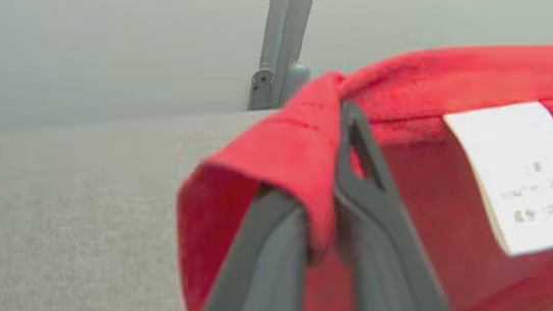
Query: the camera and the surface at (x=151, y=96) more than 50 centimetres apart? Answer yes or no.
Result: Yes.
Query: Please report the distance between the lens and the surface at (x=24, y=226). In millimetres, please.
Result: The camera is 384 millimetres from the surface at (x=24, y=226).
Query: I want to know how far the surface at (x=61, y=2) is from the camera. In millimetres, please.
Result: It's about 649 millimetres away.
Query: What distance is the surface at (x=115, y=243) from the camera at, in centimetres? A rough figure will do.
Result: Depth: 38 centimetres.
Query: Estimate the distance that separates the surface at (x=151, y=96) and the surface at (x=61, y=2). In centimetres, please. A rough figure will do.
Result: Approximately 20 centimetres.
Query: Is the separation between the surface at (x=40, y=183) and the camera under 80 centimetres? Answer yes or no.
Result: Yes.
